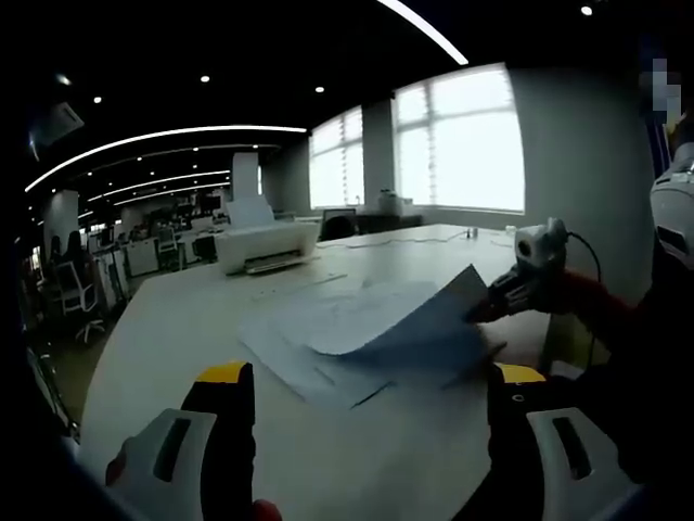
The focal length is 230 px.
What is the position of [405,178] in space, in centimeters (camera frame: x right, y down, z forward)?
(51.2, -110.9, 291.9)

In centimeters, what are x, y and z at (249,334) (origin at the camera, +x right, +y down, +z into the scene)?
(-21.4, 13.5, 36.4)

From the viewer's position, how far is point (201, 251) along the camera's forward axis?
2.83 metres

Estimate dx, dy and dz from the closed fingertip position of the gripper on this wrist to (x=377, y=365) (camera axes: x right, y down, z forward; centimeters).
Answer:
(1.8, 9.5, 17.2)

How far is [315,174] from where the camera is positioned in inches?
175.66

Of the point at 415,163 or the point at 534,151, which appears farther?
the point at 415,163

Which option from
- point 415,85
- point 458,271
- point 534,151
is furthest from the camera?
point 415,85

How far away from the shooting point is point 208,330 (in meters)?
0.36

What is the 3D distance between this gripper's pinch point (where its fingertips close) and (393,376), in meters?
0.18

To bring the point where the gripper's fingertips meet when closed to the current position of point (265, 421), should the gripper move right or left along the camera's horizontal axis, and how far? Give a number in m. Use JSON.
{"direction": "left", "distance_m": 0.111}

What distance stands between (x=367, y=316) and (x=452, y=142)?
2.59m

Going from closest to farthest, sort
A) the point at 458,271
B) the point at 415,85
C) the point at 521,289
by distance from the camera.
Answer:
the point at 521,289 < the point at 458,271 < the point at 415,85

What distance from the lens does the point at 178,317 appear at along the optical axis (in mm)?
395

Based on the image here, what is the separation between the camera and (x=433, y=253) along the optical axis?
3.100 ft

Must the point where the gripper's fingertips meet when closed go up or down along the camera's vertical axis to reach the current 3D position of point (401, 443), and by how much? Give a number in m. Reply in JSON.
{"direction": "down", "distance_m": 0.129}

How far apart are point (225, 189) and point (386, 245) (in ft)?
20.23

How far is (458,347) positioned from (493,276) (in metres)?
0.42

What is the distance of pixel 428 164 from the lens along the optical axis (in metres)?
2.60

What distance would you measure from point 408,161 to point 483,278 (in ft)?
8.57

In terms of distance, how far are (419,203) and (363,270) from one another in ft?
7.68

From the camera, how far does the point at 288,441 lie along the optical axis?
0.17 metres

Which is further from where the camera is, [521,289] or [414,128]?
[414,128]

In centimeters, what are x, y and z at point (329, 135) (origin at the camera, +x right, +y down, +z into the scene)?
(-73.7, -244.3, 393.0)

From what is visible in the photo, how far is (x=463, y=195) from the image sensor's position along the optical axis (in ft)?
7.78

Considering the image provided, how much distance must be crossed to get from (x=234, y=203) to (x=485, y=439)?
118.2 centimetres

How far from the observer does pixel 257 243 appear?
30.56 inches

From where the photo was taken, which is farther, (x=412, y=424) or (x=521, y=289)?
(x=521, y=289)
